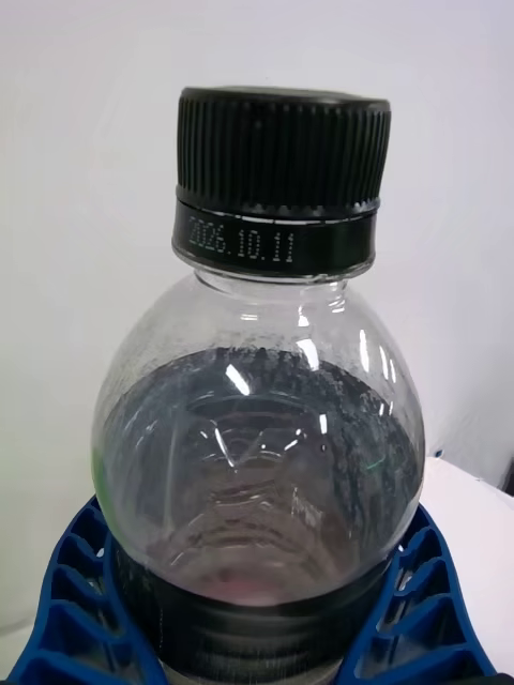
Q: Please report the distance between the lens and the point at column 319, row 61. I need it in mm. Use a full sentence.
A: The distance from the camera to the point at column 319, row 61 is 434 mm.
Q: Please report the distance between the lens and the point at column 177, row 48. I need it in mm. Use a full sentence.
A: The distance from the camera to the point at column 177, row 48 is 348 mm.
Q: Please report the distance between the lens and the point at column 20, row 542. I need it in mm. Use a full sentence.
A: The distance from the camera to the point at column 20, row 542 is 418 mm.
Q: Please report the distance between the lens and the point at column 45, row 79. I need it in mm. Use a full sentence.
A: The distance from the camera to the point at column 45, row 79 is 303 mm.
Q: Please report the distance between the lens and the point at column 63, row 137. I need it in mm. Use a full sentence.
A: The distance from the camera to the point at column 63, row 137 is 323 mm.
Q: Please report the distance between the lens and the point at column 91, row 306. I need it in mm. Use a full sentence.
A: The distance from the camera to the point at column 91, row 306 is 382 mm.
